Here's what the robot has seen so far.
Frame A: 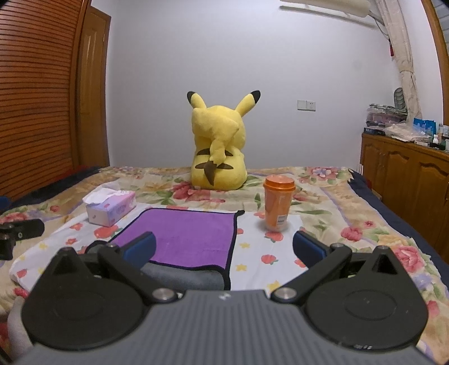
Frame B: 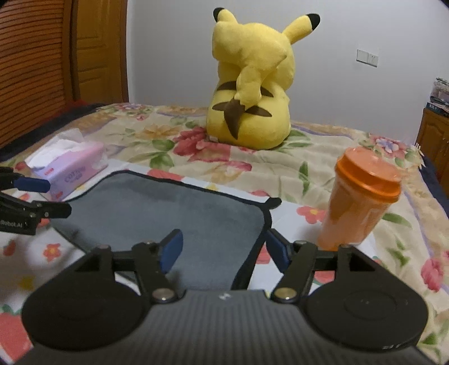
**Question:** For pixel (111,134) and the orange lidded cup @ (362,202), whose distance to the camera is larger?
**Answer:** Probably pixel (111,134).

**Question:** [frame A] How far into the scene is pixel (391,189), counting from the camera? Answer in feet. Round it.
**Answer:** 4 ft from the camera.

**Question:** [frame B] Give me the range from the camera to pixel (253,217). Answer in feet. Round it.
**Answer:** 1 ft from the camera.

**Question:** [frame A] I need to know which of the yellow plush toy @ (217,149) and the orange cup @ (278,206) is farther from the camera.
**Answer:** the yellow plush toy

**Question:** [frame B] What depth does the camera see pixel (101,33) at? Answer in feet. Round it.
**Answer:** That's 4 ft.

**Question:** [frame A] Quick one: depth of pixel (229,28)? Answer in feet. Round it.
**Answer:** Somewhere near 5 ft.

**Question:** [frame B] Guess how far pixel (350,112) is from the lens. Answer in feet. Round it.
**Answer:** Around 4 ft.

